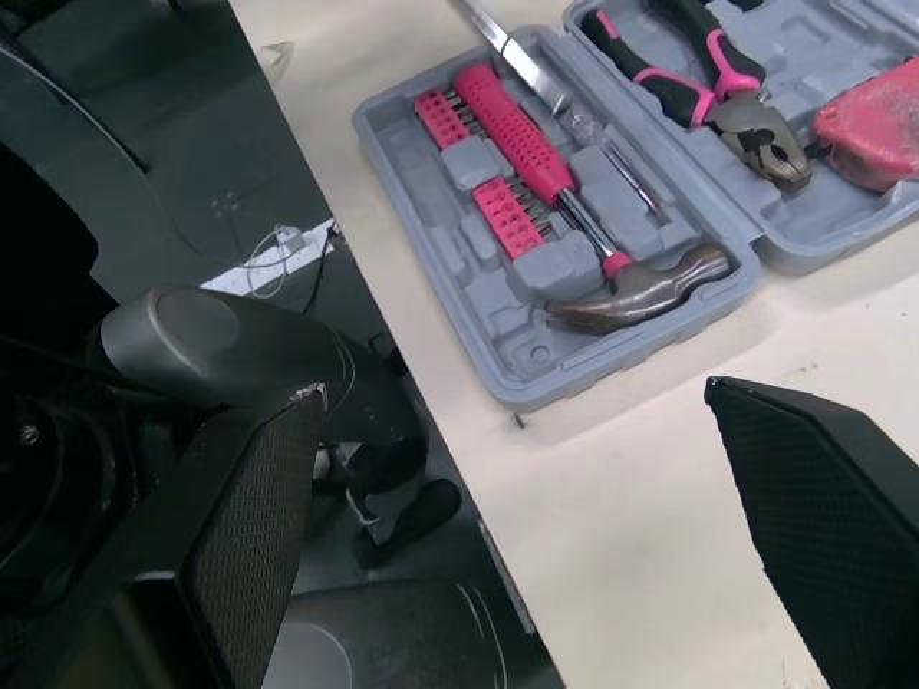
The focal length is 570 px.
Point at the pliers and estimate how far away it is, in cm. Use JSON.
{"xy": [754, 129], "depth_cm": 25.0}
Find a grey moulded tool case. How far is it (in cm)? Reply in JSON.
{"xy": [819, 49], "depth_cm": 27.2}
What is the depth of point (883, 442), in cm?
6.9
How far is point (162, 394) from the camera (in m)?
0.347
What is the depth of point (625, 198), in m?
0.252
